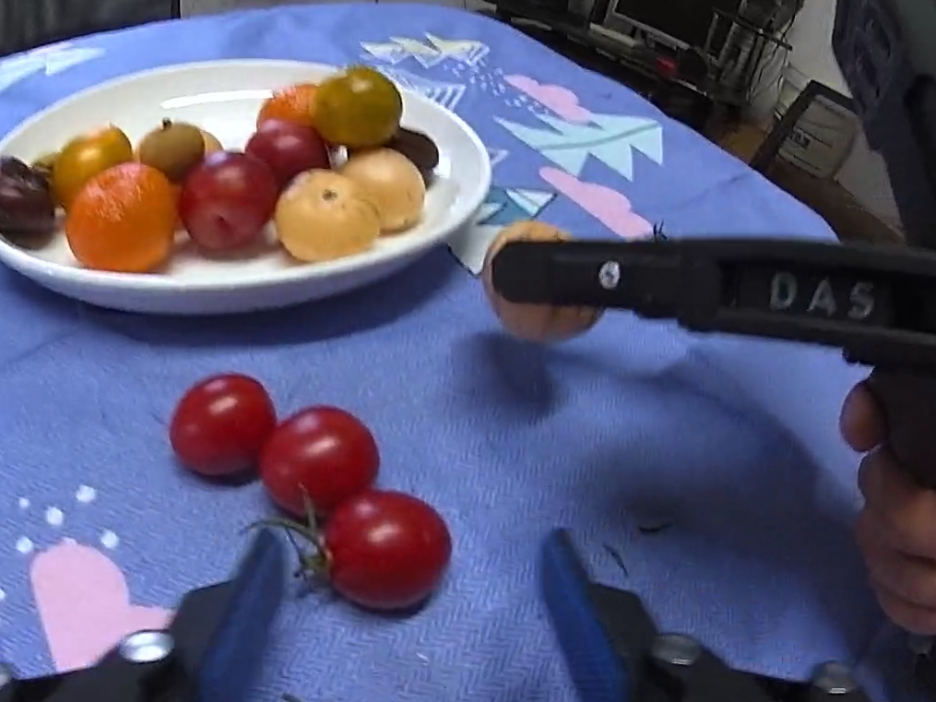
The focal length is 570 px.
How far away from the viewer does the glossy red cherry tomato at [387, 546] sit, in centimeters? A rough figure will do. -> about 13 centimeters
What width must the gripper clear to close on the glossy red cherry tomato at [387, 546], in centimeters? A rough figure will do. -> about 3 centimeters
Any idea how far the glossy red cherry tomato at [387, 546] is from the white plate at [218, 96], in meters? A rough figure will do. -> about 0.31 meters
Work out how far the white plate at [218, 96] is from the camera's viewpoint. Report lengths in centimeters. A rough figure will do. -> about 31 centimeters
